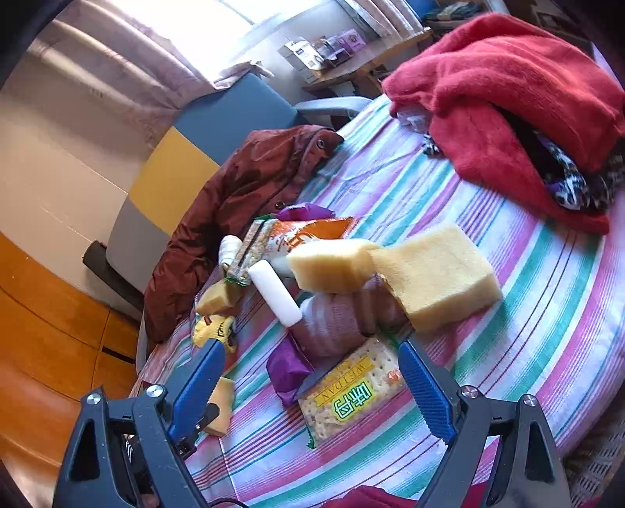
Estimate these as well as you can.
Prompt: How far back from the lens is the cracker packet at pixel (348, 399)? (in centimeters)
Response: 15.9 centimetres.

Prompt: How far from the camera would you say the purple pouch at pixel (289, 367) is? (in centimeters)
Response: 19.3 centimetres.

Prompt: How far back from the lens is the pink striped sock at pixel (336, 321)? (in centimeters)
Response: 18.7 centimetres.

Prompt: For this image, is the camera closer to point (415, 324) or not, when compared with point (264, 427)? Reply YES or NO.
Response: YES.

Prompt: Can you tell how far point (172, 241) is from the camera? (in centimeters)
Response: 42.9 centimetres.

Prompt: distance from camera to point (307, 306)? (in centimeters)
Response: 21.0 centimetres.

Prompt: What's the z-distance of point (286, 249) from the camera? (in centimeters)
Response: 24.0 centimetres.

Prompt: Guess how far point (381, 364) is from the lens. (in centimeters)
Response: 15.9 centimetres.

